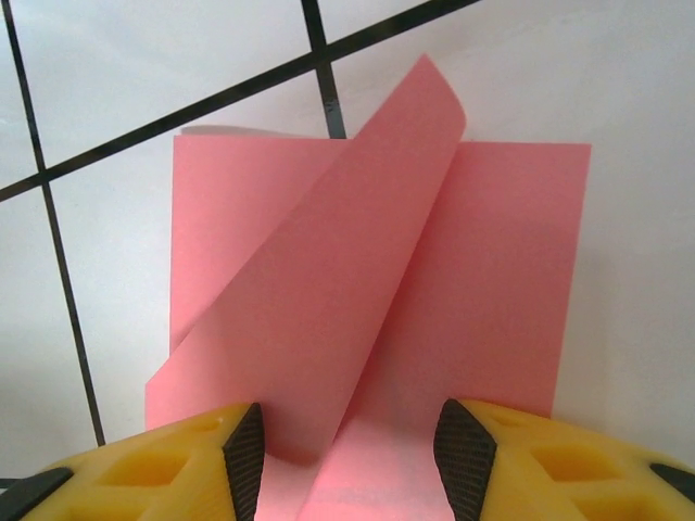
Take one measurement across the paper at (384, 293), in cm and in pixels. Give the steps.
Real size ≈ 9.1 cm
Edges: (172, 268), (564, 315)
Apparent size = sqrt((564 - 172)^2 + (315 - 268)^2) = 395 px
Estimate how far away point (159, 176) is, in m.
0.110
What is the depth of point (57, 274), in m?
0.129
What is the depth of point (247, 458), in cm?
8.5
